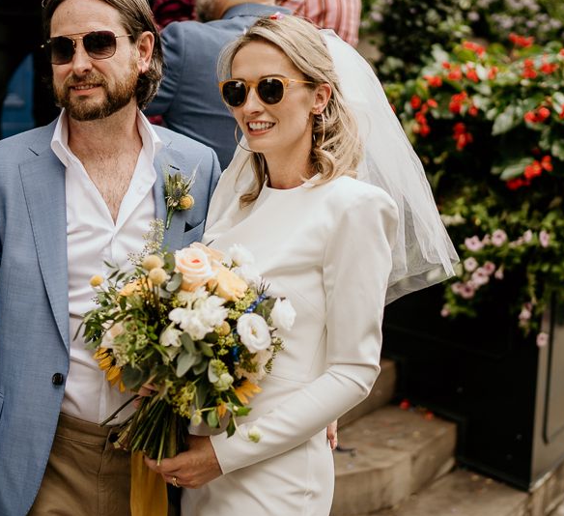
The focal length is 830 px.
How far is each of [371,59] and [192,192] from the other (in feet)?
14.0

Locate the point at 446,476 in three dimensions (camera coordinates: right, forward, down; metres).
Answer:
(0.88, 4.51, 1.17)

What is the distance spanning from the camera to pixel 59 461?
7.26 feet

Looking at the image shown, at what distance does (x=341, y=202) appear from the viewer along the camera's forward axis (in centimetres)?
200

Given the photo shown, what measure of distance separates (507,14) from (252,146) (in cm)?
538

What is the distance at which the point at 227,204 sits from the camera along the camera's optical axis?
7.69 feet

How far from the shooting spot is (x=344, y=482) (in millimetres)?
3870

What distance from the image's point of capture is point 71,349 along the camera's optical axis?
85.4 inches

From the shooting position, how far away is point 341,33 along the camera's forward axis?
4161mm

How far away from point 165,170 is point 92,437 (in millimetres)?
742

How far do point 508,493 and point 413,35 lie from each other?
3.18 m

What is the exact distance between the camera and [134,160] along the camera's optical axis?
234 cm

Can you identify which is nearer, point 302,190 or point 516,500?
point 302,190

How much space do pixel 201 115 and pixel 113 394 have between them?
1.26 m

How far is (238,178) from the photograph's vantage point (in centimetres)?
233

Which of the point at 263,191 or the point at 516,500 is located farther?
the point at 516,500

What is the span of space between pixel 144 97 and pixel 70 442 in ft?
3.23

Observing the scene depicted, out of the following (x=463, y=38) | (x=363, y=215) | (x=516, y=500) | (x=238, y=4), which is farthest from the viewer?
(x=463, y=38)

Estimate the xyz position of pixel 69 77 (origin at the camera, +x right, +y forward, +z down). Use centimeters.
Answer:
(-55, 216, -47)

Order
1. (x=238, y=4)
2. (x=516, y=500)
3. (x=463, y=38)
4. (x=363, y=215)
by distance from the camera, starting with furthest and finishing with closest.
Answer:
(x=463, y=38) > (x=516, y=500) > (x=238, y=4) > (x=363, y=215)

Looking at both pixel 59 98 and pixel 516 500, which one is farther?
pixel 516 500

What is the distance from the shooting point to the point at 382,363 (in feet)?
15.9

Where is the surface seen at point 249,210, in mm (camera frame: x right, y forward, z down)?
(-87, 2249, -129)
